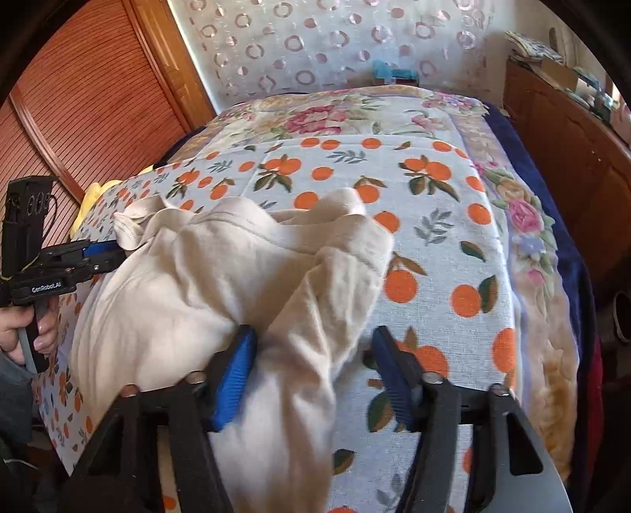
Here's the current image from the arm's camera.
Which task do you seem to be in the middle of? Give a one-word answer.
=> Folding
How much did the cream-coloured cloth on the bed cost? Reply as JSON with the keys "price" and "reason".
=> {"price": null, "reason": "The photo doesn't show what the cloth cost, so I can't tell."}
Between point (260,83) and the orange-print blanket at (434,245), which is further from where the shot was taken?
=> Point (260,83)
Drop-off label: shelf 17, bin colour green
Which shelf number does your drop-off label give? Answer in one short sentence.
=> The label gives shelf 17.
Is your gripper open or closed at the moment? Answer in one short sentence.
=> My gripper is open, with a wide gap between its two jaws.
